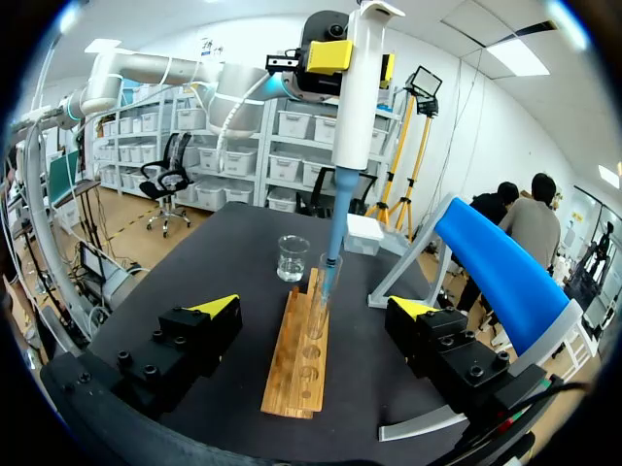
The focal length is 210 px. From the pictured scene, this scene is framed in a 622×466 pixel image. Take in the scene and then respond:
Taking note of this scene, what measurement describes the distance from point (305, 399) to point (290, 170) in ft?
5.994

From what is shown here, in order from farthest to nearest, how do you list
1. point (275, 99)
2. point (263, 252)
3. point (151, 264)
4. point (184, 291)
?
point (275, 99), point (151, 264), point (263, 252), point (184, 291)

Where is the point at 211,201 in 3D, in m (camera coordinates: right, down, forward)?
(-1.113, -0.282, 1.993)

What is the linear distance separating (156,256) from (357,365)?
179.5 cm

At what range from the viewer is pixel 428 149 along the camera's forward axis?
2.042 metres

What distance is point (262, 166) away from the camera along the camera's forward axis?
1.838 meters

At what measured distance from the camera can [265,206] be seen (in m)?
2.080

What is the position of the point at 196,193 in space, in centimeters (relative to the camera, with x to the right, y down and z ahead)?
(-134.5, -38.7, 203.5)

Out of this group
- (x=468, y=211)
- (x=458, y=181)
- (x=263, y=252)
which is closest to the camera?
(x=468, y=211)

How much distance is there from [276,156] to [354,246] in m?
1.461

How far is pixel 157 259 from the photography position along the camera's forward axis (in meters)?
1.336

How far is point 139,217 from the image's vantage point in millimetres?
1780

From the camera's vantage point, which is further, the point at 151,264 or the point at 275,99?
the point at 275,99

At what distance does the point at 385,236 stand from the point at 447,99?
2347 mm

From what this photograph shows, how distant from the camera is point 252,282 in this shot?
0.408m

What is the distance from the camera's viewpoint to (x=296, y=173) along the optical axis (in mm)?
1914

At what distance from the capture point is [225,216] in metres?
0.648

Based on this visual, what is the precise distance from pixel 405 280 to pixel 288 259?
32.2 centimetres

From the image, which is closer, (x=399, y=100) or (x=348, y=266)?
(x=348, y=266)

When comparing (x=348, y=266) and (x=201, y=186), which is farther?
(x=201, y=186)

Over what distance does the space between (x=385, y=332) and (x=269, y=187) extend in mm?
2013

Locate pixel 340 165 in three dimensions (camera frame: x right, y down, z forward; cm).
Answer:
(1.7, -4.1, 12.9)

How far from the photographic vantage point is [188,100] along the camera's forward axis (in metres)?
1.858
